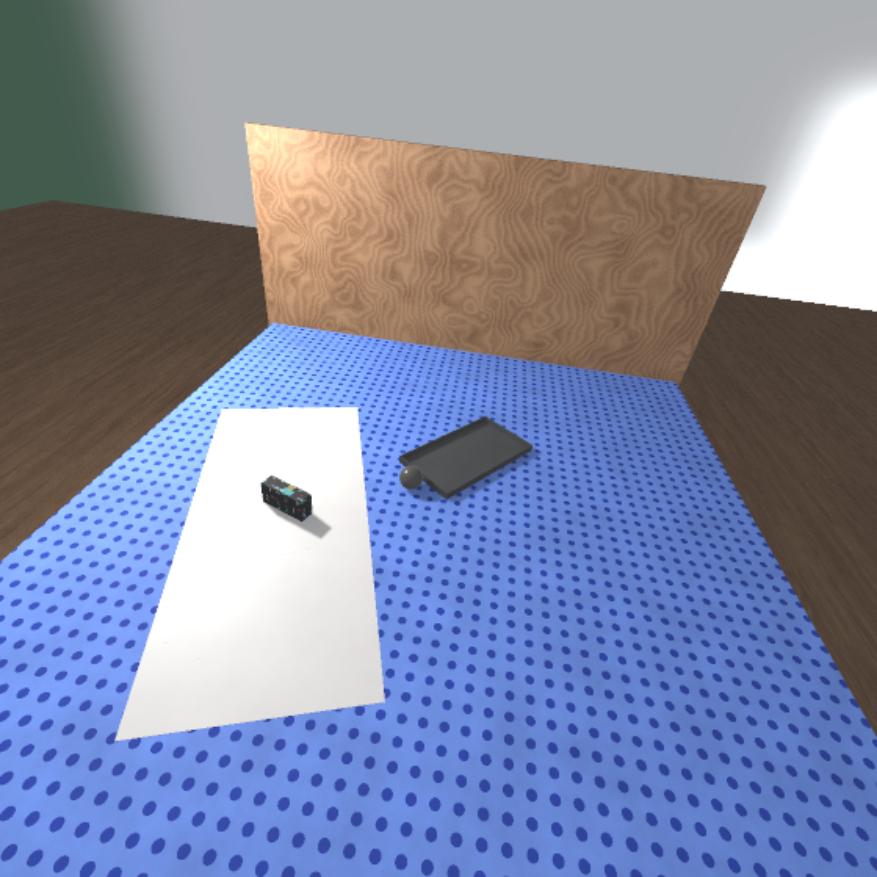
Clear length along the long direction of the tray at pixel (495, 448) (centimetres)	22.4 cm
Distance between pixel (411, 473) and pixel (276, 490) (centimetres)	20.8 cm
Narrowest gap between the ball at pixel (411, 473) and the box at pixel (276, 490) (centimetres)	14.7 cm
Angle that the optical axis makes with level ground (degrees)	35 deg
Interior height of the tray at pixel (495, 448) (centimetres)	1.2 cm
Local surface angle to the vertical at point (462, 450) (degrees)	90 deg
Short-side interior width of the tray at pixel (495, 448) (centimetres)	12.0 cm
